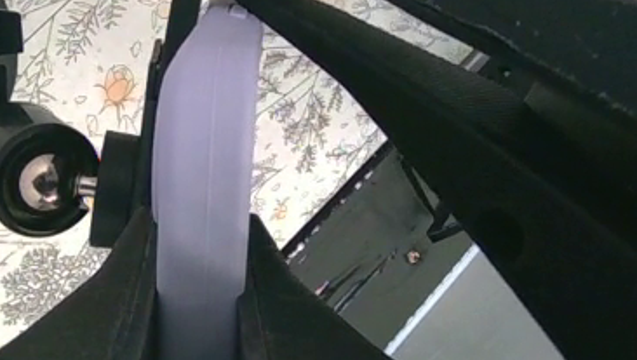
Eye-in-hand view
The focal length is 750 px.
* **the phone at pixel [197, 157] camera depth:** 9.6 centimeters
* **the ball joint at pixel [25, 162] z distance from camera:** 21.8 centimeters
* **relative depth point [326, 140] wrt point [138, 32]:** 9.8 centimeters
